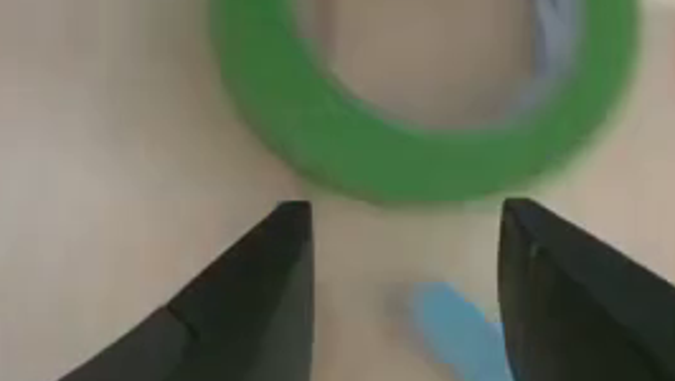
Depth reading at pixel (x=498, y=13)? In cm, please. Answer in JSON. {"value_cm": 24.9}
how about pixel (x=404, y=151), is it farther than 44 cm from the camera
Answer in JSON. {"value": false}
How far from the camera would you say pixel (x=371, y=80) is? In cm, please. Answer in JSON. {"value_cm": 23.9}
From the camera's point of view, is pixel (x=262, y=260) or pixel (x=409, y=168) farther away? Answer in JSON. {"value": "pixel (x=409, y=168)"}
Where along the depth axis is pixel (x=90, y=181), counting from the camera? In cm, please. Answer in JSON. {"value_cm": 22.1}
